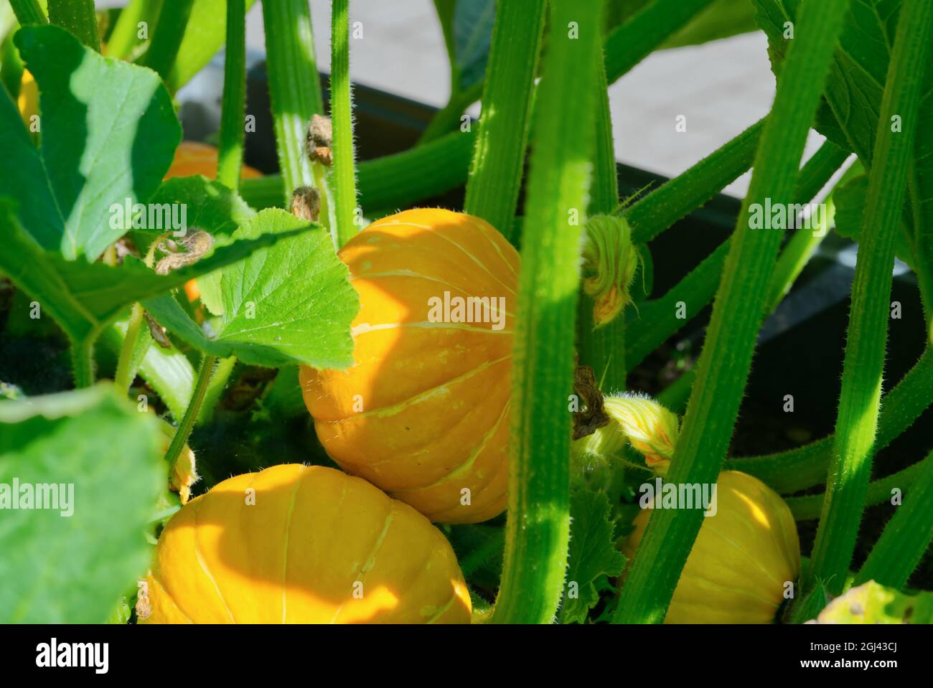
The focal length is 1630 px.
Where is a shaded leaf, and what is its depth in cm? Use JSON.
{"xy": [277, 301], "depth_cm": 90.3}
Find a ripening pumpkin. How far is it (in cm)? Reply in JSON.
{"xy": [301, 557], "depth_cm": 94.6}
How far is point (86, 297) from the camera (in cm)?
78.9
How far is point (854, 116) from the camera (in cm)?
102.2
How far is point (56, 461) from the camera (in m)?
0.684
